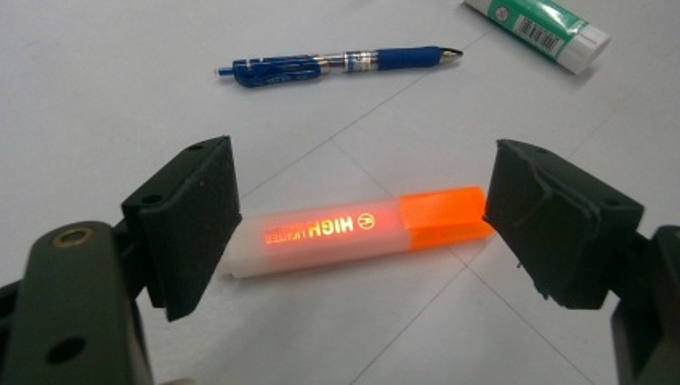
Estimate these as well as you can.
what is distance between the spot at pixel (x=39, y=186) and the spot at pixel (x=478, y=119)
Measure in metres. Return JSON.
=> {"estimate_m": 0.23}
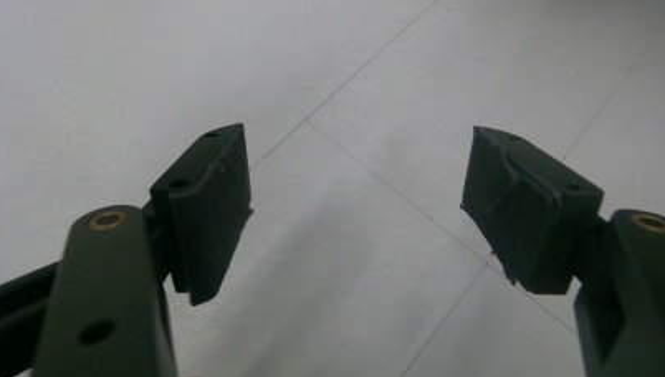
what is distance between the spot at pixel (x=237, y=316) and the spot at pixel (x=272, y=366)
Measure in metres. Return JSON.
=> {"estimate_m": 0.02}
